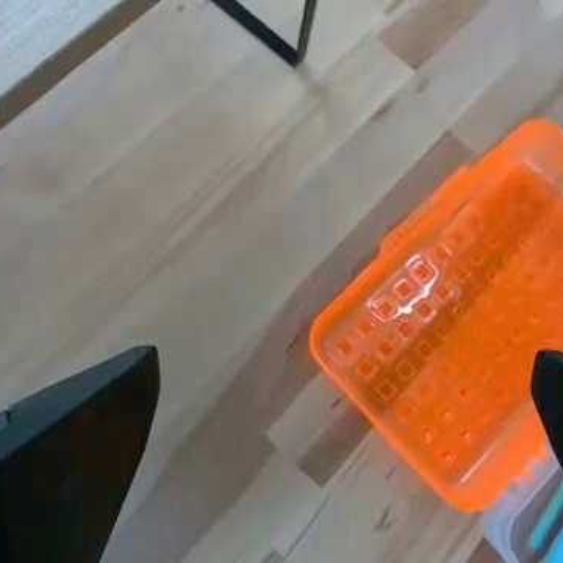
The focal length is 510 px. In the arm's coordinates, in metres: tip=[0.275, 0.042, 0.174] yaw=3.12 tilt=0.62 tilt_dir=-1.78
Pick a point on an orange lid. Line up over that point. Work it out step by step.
Orange lid: pixel (496, 337)
Spot straight below the gripper: (288, 405)
Error right in the image ≈ 0.128 m
Error up in the image ≈ 0.041 m
Image right, in the arm's axes = (cos(yaw), sin(yaw)) = (cos(3.12), sin(3.12)) = (-1.000, 0.022)
Image up, in the arm's axes = (-sin(yaw), cos(yaw)) = (-0.022, -1.000)
Move = error right × image right + error up × image up = 0.128 × (-1.000, 0.022) + 0.041 × (-0.022, -1.000) = (-0.129, -0.038) m
Target = tip + move = (0.275, 0.042) + (-0.129, -0.038) = (0.146, 0.004) m
Length of the move = √((-0.129)² + (-0.038)²) = 0.134 m
Lined up before moving (within 0.02 m)? 0.134 ≥ 0.02, so no
